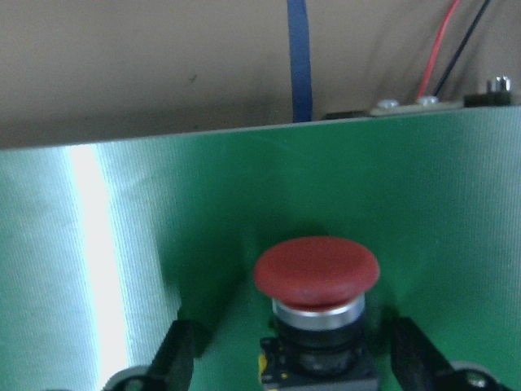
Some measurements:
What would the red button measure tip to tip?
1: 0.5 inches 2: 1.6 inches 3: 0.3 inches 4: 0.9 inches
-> 2
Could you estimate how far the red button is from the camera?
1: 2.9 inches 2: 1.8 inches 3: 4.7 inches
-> 3
